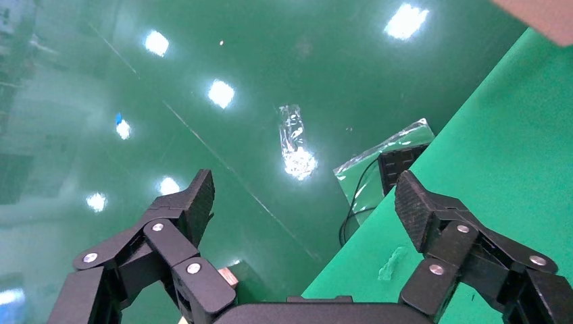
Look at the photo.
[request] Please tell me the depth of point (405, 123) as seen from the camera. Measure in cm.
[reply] 29.8
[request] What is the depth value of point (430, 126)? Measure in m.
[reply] 0.285
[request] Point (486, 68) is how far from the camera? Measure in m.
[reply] 0.261
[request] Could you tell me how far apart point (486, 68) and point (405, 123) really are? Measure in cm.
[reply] 8.3
